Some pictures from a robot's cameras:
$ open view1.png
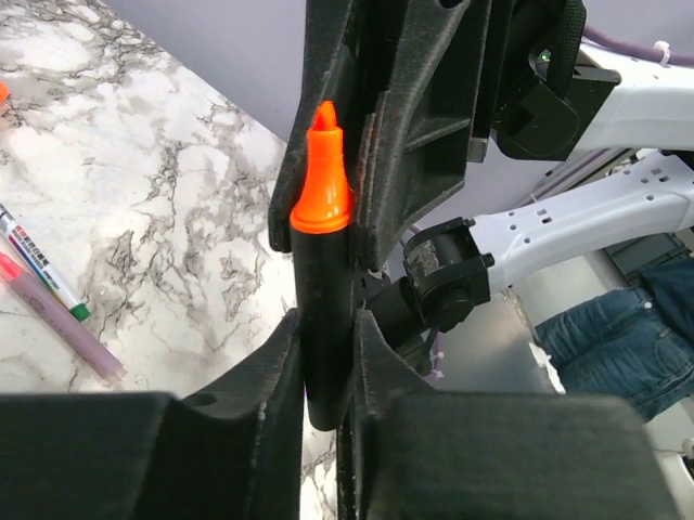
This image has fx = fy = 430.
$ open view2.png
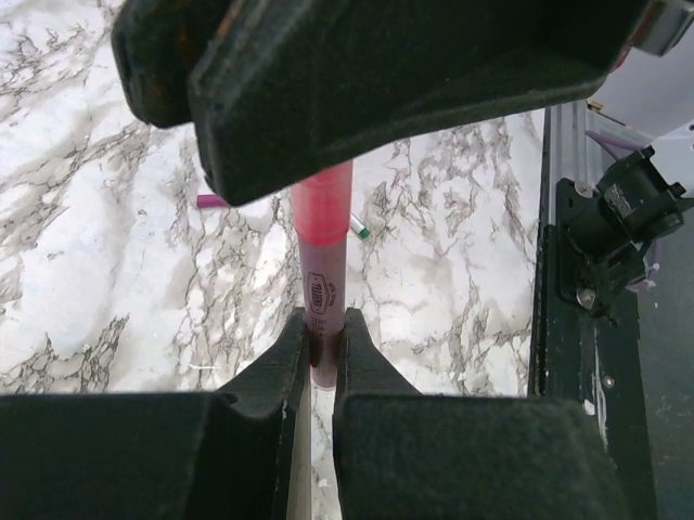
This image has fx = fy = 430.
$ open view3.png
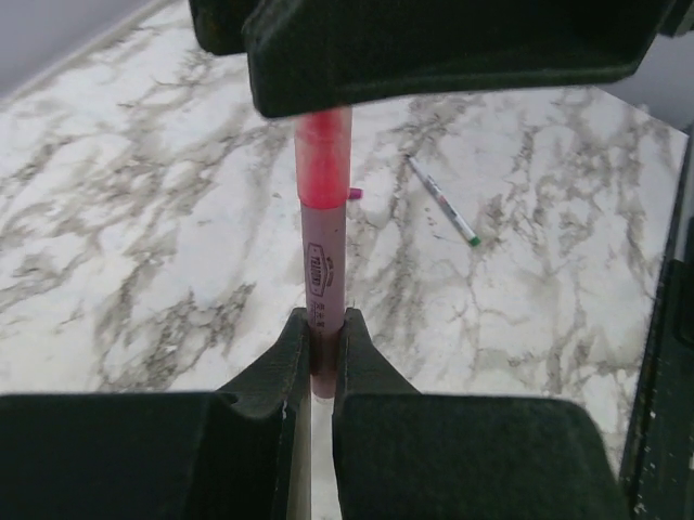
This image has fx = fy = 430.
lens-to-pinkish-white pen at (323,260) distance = 11 centimetres.
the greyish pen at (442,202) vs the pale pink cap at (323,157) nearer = The pale pink cap.
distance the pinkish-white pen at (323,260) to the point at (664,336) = 50 centimetres.
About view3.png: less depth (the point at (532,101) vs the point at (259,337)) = The point at (259,337).
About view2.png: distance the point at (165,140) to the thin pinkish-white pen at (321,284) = 41 centimetres.
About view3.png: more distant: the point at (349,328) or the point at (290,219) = The point at (290,219).
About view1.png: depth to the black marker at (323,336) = 12 centimetres.
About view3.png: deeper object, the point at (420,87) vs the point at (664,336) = The point at (664,336).
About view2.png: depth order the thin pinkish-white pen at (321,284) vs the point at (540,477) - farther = The thin pinkish-white pen at (321,284).
